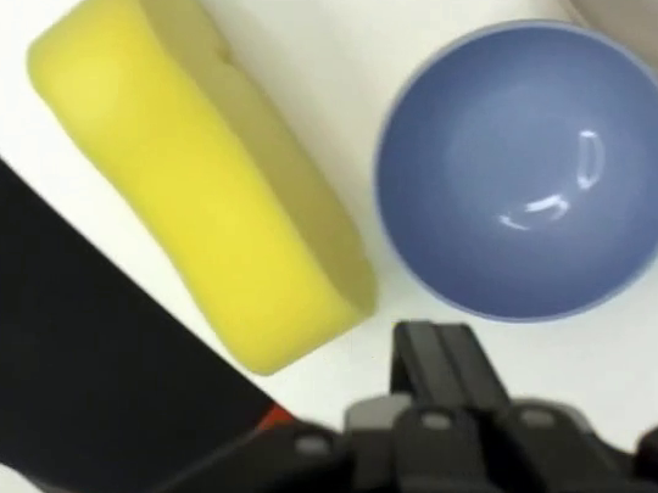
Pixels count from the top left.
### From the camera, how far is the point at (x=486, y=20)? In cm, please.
51.8

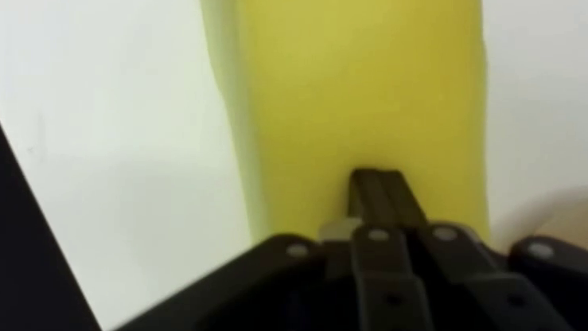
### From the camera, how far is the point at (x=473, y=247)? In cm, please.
12.5

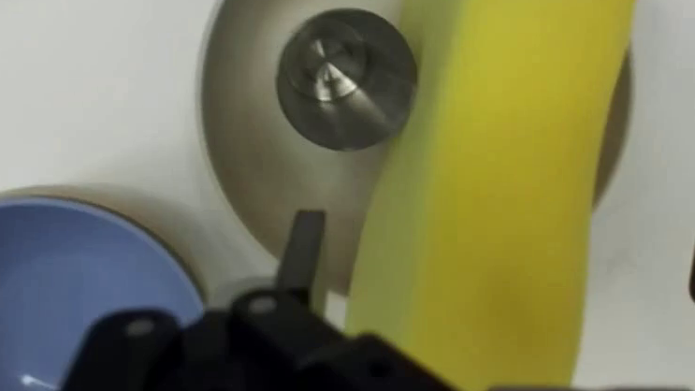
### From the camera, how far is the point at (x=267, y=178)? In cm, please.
36.9

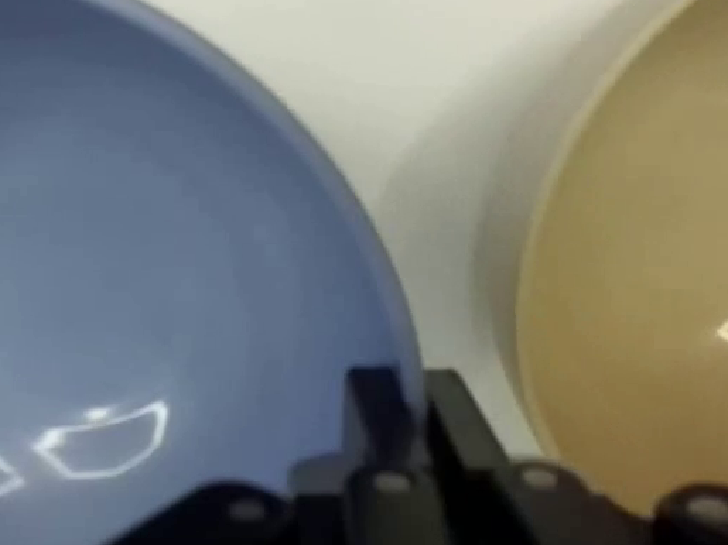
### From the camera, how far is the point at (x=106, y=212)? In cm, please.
22.5

